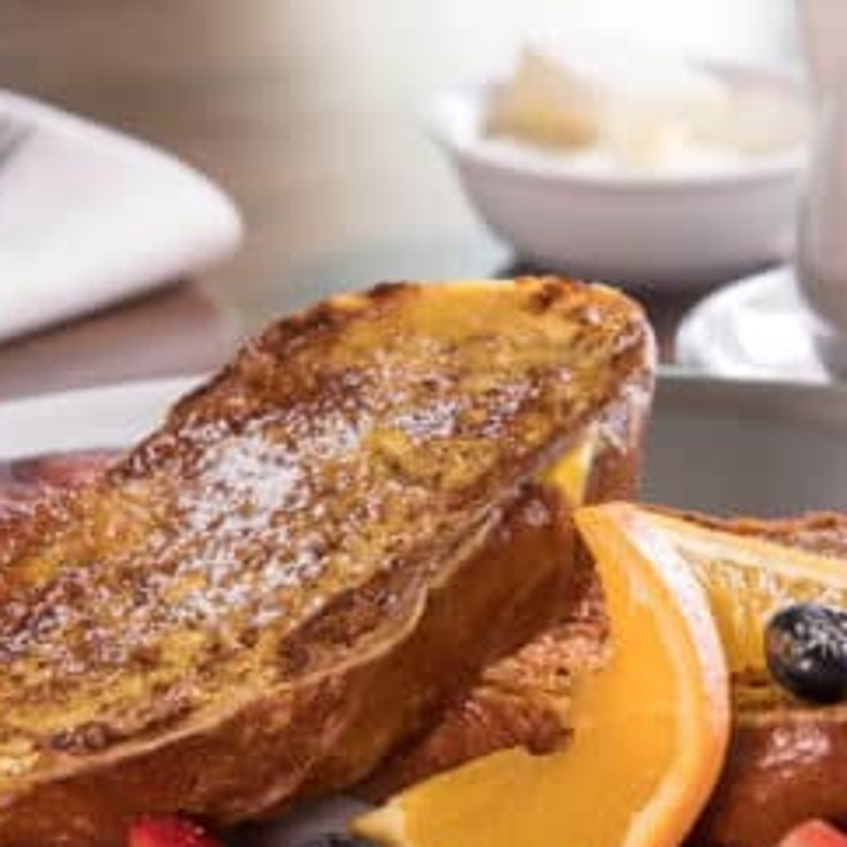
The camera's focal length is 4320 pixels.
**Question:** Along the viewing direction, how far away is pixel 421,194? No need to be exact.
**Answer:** 955mm

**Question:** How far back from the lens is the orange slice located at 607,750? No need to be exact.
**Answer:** 574mm

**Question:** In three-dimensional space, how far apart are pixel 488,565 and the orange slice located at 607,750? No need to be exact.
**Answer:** 40mm

